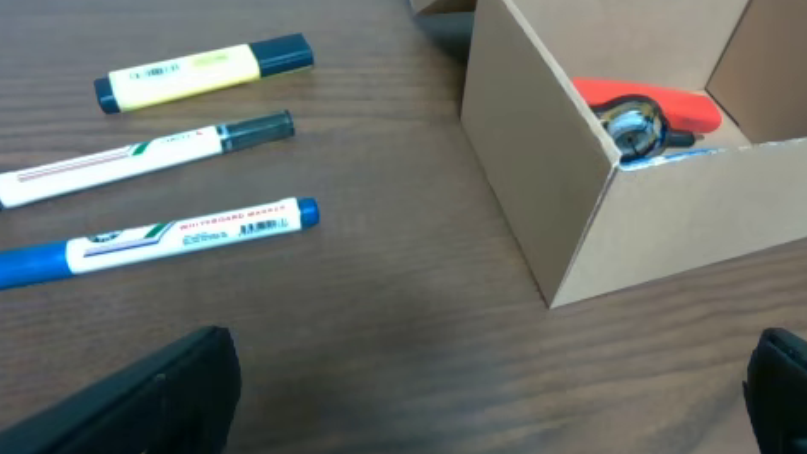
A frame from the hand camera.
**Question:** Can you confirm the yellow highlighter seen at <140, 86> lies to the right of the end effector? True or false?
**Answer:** false

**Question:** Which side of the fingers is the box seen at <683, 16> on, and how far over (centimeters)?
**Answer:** right: 12.0 cm

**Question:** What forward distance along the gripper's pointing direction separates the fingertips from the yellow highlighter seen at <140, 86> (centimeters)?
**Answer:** 21.5 cm

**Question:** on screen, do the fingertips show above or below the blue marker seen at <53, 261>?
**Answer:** below

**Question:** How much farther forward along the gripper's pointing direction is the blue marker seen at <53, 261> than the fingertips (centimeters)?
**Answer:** 11.1 cm

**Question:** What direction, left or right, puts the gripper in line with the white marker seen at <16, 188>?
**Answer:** left

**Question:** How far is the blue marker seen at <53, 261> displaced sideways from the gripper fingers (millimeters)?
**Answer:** left: 177 mm

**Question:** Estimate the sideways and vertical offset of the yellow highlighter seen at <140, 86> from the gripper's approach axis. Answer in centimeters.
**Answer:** left: 18.9 cm / down: 2.2 cm

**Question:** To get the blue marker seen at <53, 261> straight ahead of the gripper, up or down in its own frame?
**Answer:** down

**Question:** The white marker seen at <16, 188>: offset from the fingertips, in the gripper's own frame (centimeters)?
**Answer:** left: 21.0 cm / down: 4.6 cm / forward: 14.3 cm

